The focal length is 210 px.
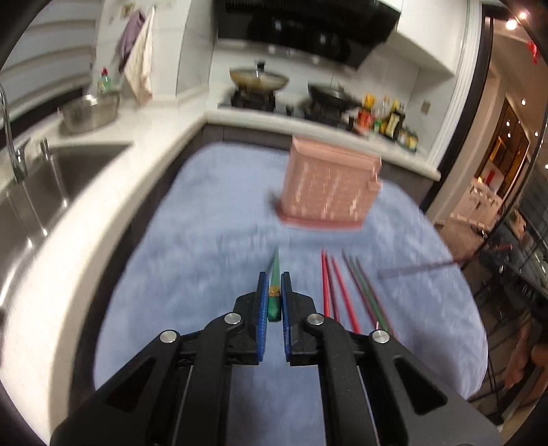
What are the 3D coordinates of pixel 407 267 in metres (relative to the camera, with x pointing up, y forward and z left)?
(-0.089, 0.356, -0.267)

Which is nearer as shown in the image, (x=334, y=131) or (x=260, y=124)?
(x=260, y=124)

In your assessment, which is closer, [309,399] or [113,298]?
[309,399]

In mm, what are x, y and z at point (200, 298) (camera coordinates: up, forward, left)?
(-95, 242, 93)

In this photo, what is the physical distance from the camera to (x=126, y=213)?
0.943ft

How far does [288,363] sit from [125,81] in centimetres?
105.7

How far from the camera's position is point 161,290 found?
0.23 m

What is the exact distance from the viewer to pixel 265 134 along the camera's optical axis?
2.728 ft

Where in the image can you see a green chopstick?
(274, 291)

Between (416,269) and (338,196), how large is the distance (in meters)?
0.23

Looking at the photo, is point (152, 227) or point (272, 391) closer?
point (272, 391)

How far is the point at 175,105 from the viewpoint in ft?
2.28

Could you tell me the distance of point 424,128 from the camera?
42.29 inches

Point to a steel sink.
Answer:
(44,186)

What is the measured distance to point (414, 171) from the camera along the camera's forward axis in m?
0.97

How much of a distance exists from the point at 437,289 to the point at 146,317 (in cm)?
50.9

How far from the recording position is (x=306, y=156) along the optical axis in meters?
0.31

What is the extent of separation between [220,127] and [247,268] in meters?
0.70

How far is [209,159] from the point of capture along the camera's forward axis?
0.53 m
